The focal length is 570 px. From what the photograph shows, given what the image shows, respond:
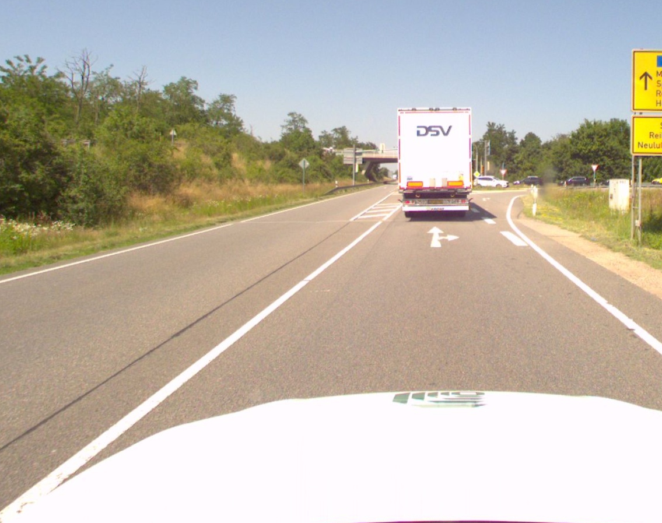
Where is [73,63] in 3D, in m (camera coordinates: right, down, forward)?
(-20.72, -16.35, 49.28)

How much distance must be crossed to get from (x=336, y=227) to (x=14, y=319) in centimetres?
1173

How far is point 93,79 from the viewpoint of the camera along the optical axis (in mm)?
53616

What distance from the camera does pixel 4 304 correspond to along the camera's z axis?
8.21 m

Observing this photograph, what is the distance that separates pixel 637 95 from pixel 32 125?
18.8 m

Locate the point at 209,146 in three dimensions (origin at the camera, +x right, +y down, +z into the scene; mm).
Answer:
(-8953, -8846, 44923)

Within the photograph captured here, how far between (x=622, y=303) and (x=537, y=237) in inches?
297

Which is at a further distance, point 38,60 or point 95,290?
point 38,60

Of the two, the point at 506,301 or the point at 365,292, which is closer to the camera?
the point at 506,301

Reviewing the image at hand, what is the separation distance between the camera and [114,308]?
775 cm

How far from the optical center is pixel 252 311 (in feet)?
23.0

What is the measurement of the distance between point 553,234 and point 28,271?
11401 mm

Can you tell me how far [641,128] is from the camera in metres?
11.5

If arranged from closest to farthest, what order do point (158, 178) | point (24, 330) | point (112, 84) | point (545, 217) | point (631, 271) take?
point (24, 330) → point (631, 271) → point (545, 217) → point (158, 178) → point (112, 84)

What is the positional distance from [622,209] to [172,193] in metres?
24.0

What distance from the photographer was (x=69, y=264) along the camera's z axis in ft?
38.7

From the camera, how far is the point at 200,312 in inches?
282

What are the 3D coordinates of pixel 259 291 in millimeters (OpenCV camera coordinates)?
(-908, 374, 8238)

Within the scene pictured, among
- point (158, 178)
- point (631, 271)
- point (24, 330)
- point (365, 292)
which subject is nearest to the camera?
point (24, 330)

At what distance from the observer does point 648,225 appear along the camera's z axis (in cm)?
1332

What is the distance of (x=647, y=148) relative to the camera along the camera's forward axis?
37.7ft

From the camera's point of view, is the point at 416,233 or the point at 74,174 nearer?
the point at 416,233

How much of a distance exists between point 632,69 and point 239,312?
10.1 meters
